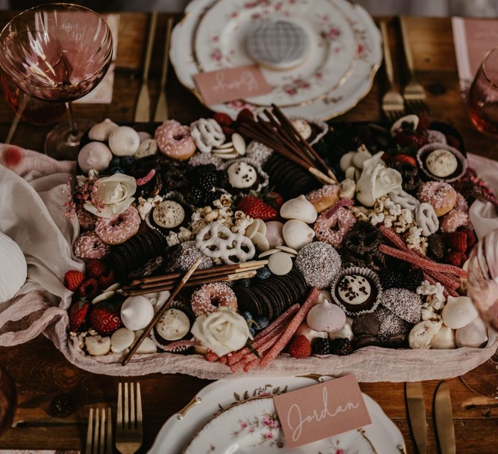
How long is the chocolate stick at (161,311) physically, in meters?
0.133 metres.
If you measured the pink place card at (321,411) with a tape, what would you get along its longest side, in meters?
0.083 metres.
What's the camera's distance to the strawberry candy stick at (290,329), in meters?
0.794 metres.
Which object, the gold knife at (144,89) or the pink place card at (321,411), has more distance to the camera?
The gold knife.
